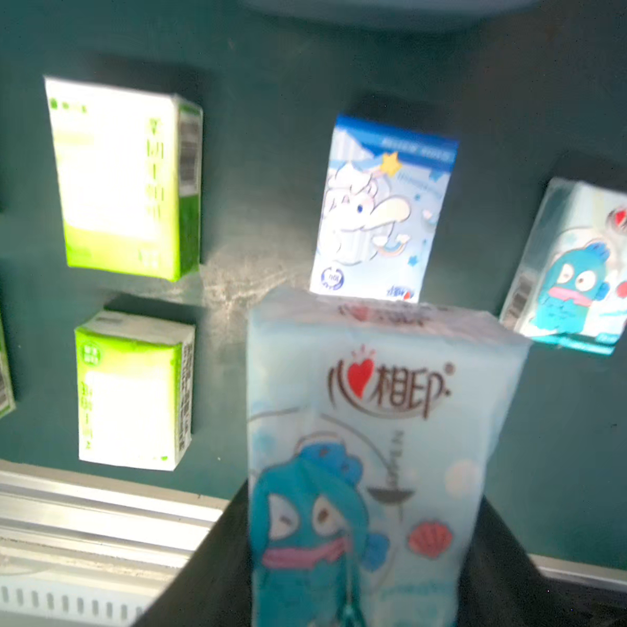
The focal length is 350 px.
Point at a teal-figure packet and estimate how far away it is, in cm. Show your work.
Location: (381, 386)
Edges: (248, 454), (482, 482)
Size in pixels = sqrt((482 - 248)^2 + (482 - 454)^2) = 236 px
Actual size ≈ 4.2 cm
Distance from the camera = focal length * actual size / size in pixels = 350 * 4.2 / 236 = 6.2 cm
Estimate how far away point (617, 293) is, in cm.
17.2
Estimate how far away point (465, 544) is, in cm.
6.6
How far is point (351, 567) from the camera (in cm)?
6.5
